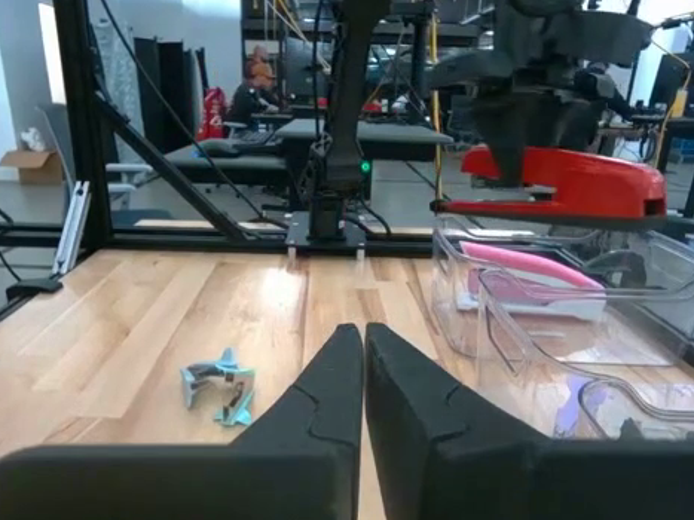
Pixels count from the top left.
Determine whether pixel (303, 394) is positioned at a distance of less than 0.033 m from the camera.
no
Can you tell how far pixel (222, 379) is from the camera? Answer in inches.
16.7 in
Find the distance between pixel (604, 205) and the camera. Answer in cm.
36.1 cm
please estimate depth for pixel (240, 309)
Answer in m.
0.565 m
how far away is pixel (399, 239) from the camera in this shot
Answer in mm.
814 mm
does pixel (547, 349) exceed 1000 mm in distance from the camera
no
